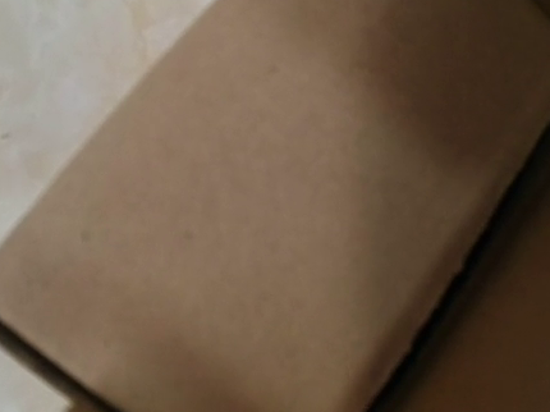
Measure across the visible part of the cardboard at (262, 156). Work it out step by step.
Real span ≈ 5.8 cm
Endpoints: (146, 77), (448, 282)
Span in pixels = √((448 − 146)² + (282 − 77)²) = 365 px
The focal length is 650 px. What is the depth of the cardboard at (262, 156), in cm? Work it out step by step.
Depth = focal length × real span ÷ span in pixels = 650 × 5.8 ÷ 365 = 10.3 cm
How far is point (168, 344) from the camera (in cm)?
9.3
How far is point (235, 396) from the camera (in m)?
0.10
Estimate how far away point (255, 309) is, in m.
0.10
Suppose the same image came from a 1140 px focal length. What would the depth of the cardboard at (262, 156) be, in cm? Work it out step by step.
Depth = focal length × real span ÷ span in pixels = 1140 × 5.8 ÷ 365 = 18.1 cm
